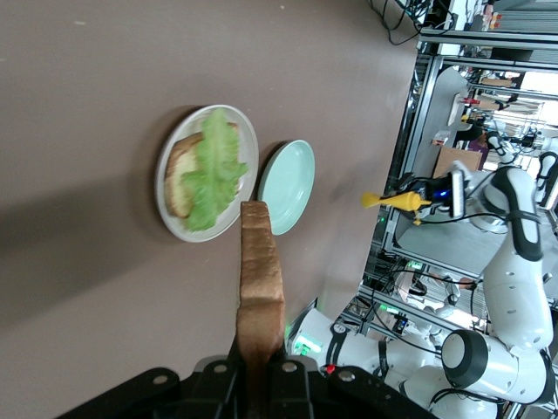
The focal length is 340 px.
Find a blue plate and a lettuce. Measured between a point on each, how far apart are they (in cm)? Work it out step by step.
Blue plate: pixel (288, 178), depth ≈ 73.2 cm
Lettuce: pixel (214, 183), depth ≈ 47.5 cm
Offset across the image ≈ 11.4 cm
Depth offset = 73.2 - 47.5 = 25.7 cm
Straight-line distance = sqrt(offset across the image^2 + depth offset^2) = sqrt(11.4^2 + 25.7^2) = 28.1 cm
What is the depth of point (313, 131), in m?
0.785
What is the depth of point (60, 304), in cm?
36.9
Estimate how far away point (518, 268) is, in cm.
76.8
